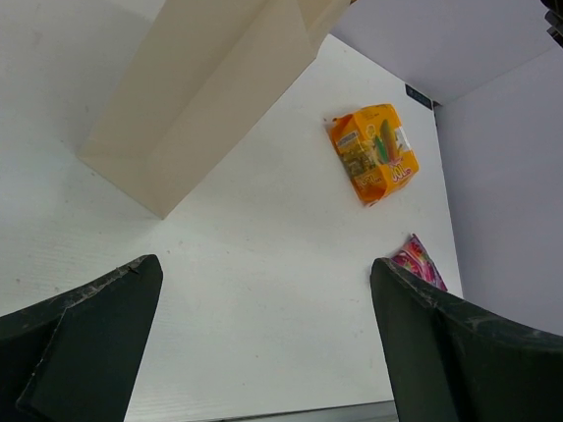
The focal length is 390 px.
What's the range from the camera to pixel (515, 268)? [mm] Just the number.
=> 811
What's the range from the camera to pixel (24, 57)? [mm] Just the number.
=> 424
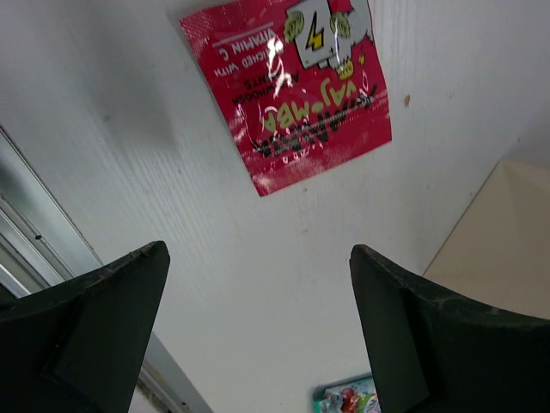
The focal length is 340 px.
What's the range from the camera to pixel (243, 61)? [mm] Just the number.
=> 160
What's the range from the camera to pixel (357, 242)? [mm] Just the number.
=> 256
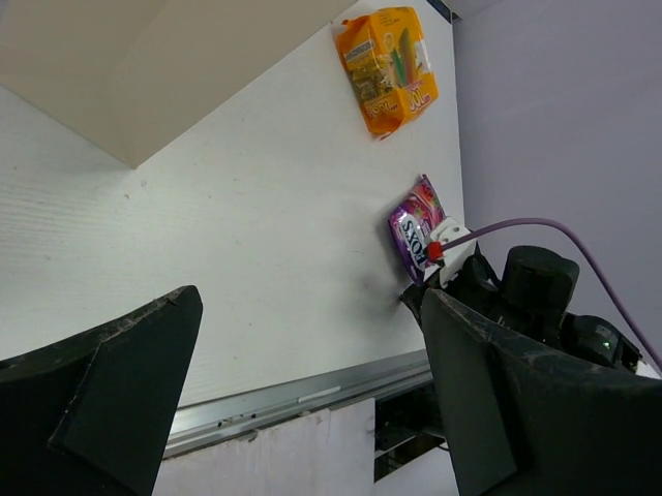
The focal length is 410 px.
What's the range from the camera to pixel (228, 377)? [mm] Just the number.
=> 410
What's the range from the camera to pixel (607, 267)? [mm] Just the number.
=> 703
